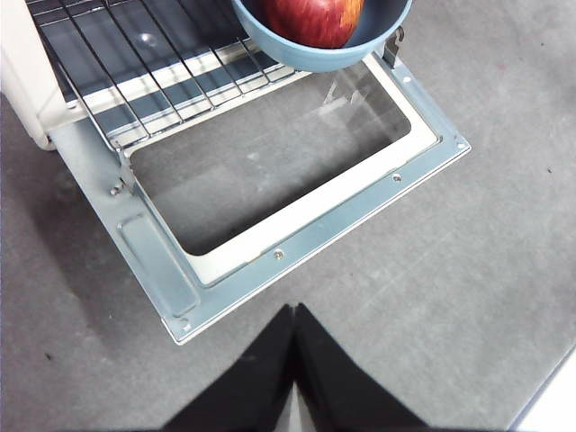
Is the apple left or right of the gripper, and by how much? No need to be exact. -> right by 0.01 m
so is the oven left of the tool tip or what
True or false? -> true
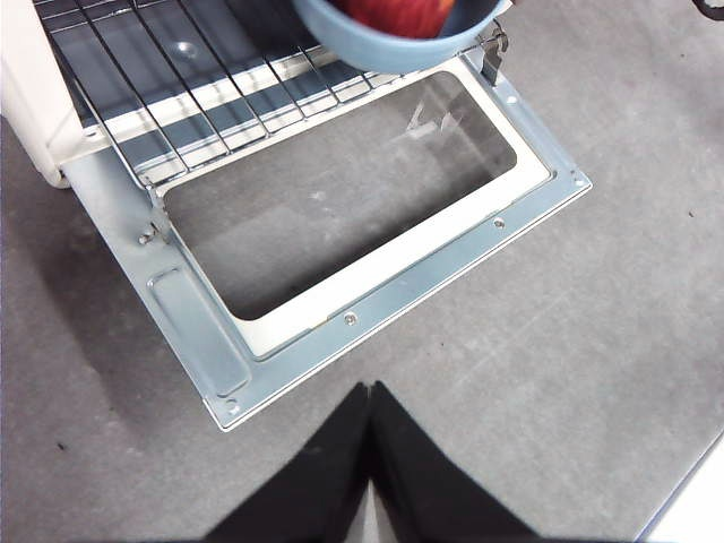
so is the apple left of the tool tip or what
True or false? -> false
